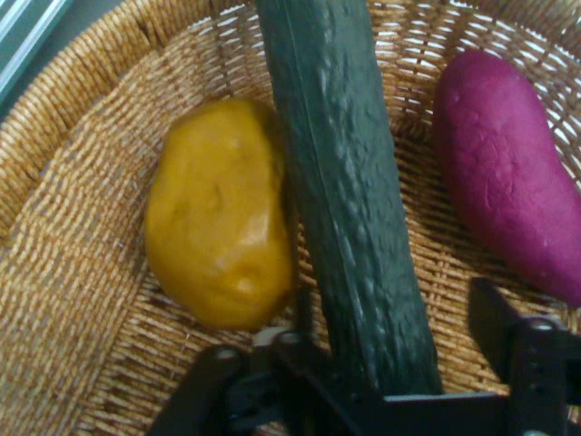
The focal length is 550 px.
Guess how far the yellow potato seen at (218, 213) is from the lens. Reply in plain English. Answer: The estimated depth of the yellow potato seen at (218, 213) from the camera is 19.4 centimetres.
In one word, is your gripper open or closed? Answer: Open
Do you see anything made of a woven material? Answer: Yes, there is a woven container in view.
How wide do my fingers need to spread to hold the yellow potato seen at (218, 213)? Reply in plain English. Answer: The physical width of the yellow potato seen at (218, 213) comes out to 5.2 centimetres.
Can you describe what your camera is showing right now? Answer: My gripper is over a woven basket holding a long dark green cucumber, a lumpy yellow-brown item that looks like a potato, and a purple item that looks like a sweet potato.
